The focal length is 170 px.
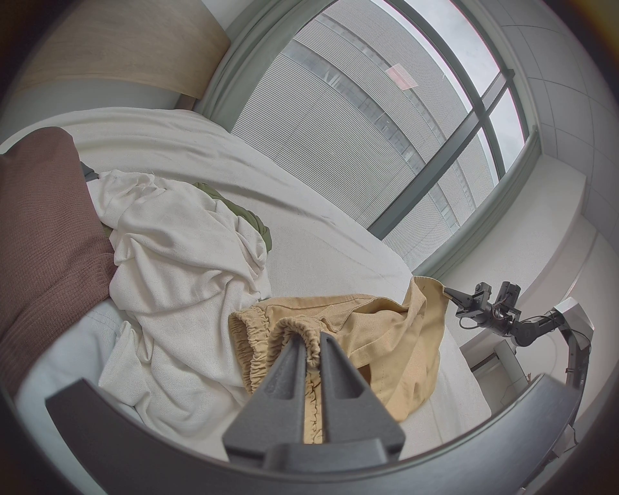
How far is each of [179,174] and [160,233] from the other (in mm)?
213

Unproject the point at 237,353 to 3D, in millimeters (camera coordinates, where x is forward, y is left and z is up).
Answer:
(107, 54, -80)

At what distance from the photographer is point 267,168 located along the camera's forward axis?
2.165 ft

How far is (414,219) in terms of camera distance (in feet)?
4.265

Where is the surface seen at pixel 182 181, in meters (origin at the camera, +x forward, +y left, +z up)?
(0.243, 0.226, 0.119)

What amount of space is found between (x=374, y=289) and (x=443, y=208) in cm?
143.3

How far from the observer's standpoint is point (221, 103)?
679 mm

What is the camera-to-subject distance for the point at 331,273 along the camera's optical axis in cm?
36.1

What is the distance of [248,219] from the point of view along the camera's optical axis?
23.8cm

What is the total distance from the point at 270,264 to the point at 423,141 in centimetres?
152.8

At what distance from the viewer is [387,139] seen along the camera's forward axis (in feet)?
3.330

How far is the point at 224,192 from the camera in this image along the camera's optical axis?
1.018 feet

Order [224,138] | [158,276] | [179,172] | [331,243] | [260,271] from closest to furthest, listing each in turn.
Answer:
[158,276], [260,271], [179,172], [331,243], [224,138]

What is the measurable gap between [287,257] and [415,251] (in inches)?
64.60

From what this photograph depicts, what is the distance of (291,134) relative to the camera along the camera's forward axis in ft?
3.100

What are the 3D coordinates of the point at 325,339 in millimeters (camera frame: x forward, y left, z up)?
(75, -8, -45)

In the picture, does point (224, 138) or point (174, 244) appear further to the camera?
point (224, 138)

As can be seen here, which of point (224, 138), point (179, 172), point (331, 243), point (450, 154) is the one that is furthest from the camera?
point (450, 154)

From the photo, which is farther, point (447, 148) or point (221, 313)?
point (447, 148)

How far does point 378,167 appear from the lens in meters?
1.135

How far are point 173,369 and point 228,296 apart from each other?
6.9 cm

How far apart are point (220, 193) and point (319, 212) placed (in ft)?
1.382

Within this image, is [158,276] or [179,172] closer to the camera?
[158,276]
